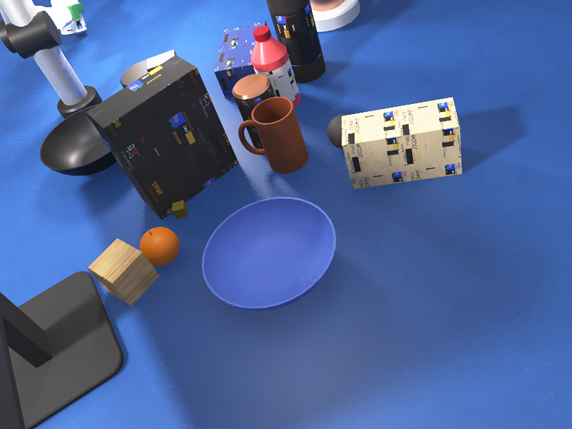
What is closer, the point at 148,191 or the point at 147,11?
the point at 148,191

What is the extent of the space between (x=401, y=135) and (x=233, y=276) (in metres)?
0.314

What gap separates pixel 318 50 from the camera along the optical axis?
3.502 feet

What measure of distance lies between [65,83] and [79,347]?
2.041 ft

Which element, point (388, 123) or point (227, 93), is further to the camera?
point (227, 93)

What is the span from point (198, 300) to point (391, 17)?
0.741m

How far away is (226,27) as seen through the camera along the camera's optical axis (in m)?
1.333

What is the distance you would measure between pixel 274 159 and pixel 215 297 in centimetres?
25.4

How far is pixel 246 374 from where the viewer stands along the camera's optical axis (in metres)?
0.707

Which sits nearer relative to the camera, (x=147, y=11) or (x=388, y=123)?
(x=388, y=123)

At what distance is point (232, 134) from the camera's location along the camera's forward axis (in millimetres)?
1047

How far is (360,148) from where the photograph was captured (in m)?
0.808

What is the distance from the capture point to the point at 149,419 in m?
0.700

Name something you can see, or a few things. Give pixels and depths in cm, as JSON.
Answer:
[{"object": "bottle", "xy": [274, 64], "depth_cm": 97.8}, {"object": "mug", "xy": [277, 135], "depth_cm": 87.5}, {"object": "box", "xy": [165, 135], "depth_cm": 86.4}, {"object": "block", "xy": [124, 271], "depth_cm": 79.8}]

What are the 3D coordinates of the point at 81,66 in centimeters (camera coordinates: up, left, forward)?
(37.0, 51.2, 139.4)

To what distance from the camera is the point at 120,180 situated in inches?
41.02

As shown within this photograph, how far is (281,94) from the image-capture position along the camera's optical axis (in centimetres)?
102.4

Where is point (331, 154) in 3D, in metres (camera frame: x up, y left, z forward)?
(0.102, -0.078, 0.939)
